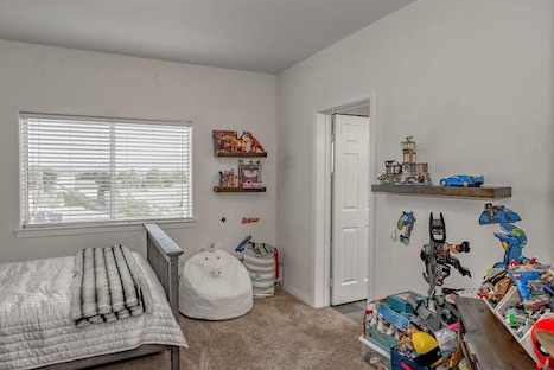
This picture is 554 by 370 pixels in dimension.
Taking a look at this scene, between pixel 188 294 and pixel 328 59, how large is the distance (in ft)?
8.27

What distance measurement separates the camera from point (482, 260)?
2.26 m

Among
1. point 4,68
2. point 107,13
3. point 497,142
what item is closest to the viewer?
point 497,142

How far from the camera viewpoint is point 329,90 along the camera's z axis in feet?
11.9

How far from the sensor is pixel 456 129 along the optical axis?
2423mm

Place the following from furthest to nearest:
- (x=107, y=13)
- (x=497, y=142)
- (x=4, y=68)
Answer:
(x=4, y=68), (x=107, y=13), (x=497, y=142)

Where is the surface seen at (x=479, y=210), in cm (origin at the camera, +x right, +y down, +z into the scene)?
(116, 15, 227)

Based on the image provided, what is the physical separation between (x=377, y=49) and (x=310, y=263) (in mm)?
2086

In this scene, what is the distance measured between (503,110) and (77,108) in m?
3.48

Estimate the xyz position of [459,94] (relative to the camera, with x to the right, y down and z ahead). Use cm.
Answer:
(110, -55, 240)

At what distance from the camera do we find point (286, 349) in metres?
2.93

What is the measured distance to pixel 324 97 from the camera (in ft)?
12.1

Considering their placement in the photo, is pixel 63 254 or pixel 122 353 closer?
pixel 122 353

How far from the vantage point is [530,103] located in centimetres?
201

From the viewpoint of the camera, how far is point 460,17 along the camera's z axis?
2.40 metres

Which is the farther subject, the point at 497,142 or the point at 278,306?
the point at 278,306

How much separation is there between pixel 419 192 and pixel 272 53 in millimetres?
2130

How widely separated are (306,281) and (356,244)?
0.64 m

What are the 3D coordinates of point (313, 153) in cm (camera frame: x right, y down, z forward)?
(35, -31, 382)

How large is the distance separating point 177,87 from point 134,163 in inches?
36.0

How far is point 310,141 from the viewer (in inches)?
153

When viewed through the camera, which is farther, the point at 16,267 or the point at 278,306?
the point at 278,306

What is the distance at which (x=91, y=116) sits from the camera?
3.73 m
